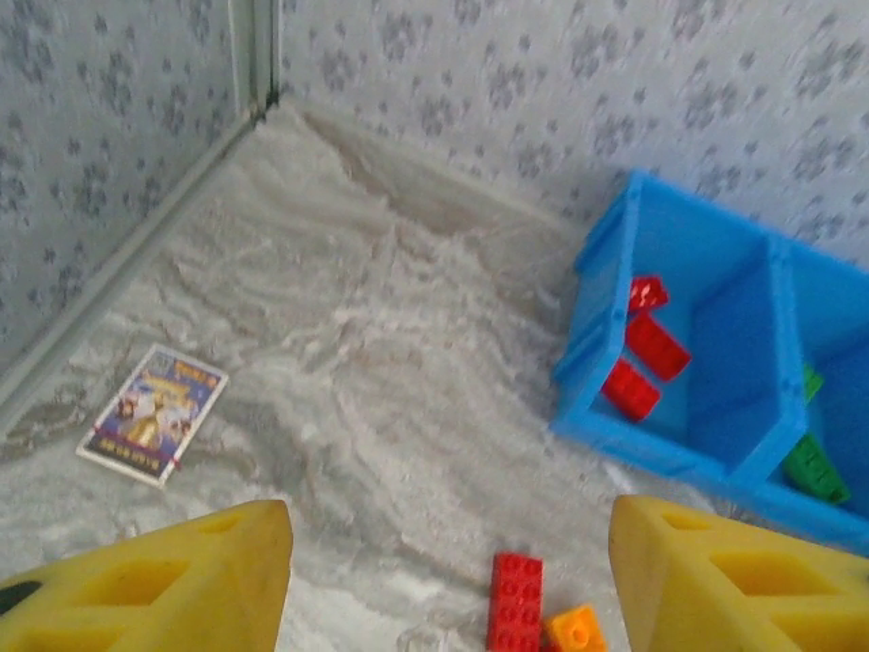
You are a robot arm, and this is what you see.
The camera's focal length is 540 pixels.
(1) Which one is farther, camera-wise: the blue bin near (x=762, y=304) or the small printed card?
A. the blue bin
B. the small printed card
Solution: A
(2) Determine the length of the small printed card.
A. 5 cm
B. 9 cm
Solution: B
(3) Across, is the small printed card bigger than 3 cm?
A. Yes
B. No
Solution: A
(4) What depth would a depth sensor at the camera report for the red lego near (x=661, y=353)?
A. 23 cm
B. 50 cm
Solution: B
(5) I want to know how far the red lego near (x=661, y=353) is from the small printed card near (x=143, y=431).
A. 206 cm
B. 44 cm
C. 95 cm
D. 20 cm
Solution: B
